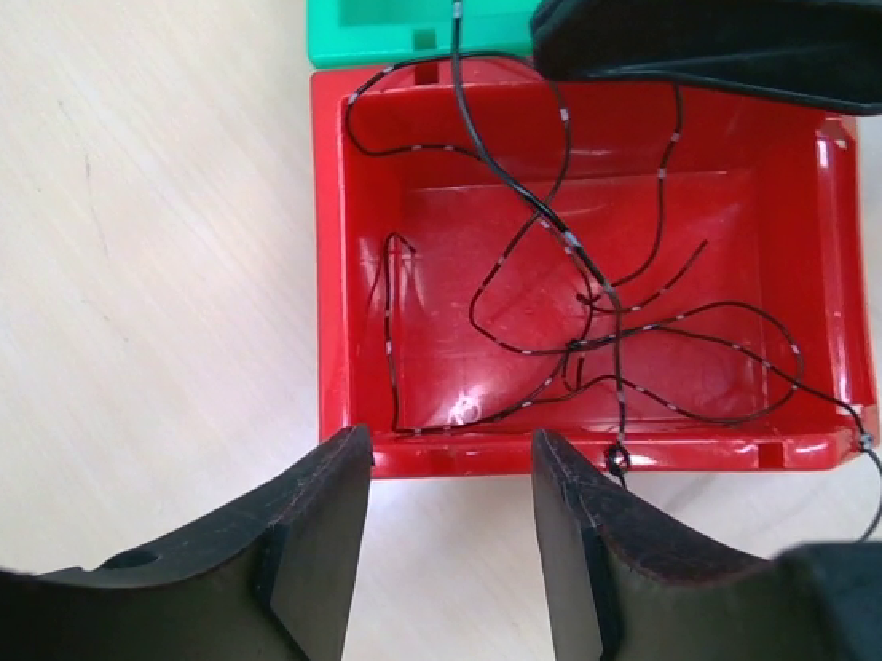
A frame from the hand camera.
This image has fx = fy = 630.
**Question:** How far to the left or right of where the gripper is pointing is the glossy red bin @ <761, 178>? Say it as you would aloud.
**Answer:** twelve centimetres right

**Question:** how far ahead along the gripper direction is the plain green bin @ <364, 19>
Say it as you would aloud.
**Answer:** eleven centimetres

**Question:** Advance the TCP 7 centimetres along its approach direction: would it remain short of the glossy red bin @ <761, 178>? True or false?
**Answer:** true

**Question:** Where does the plain green bin @ <364, 19> sit, left or right, with respect to the gripper?
**Answer:** left

